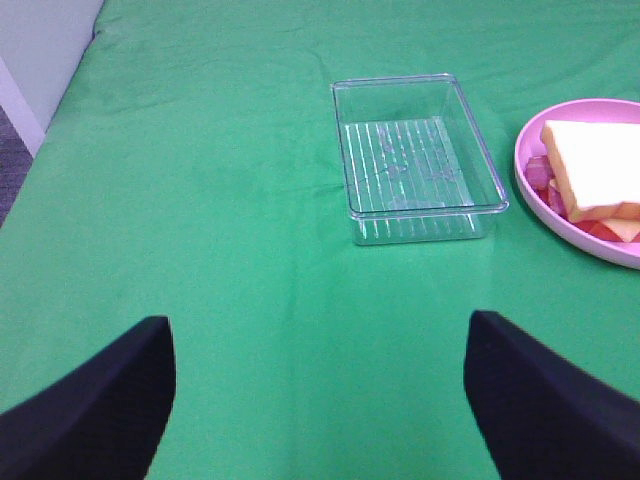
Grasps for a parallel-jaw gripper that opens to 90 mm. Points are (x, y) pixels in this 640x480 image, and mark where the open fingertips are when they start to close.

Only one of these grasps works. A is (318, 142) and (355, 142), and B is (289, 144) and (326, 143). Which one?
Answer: A

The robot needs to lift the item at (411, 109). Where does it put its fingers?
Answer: [[439, 149], [489, 130]]

